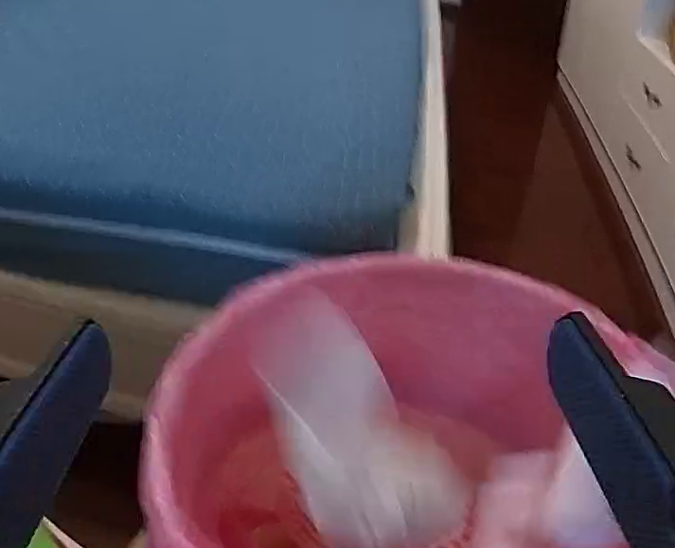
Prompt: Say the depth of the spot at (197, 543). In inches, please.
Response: 6.8

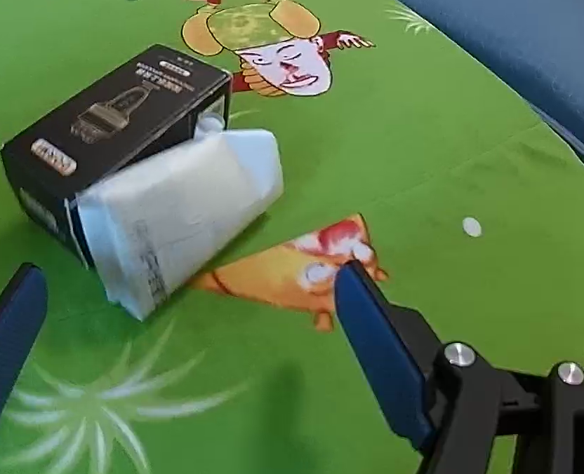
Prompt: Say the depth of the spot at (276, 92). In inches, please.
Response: 8.3

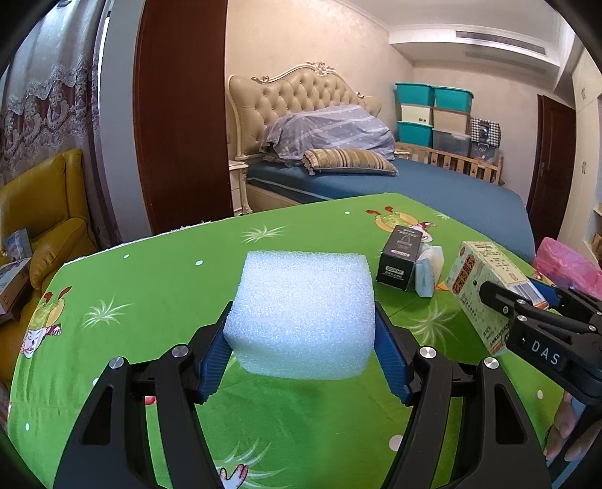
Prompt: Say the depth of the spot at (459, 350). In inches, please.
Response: 6.3

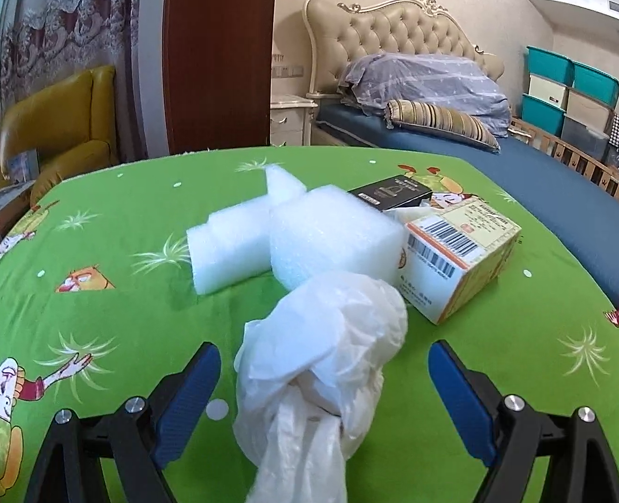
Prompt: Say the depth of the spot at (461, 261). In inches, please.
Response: 5.8

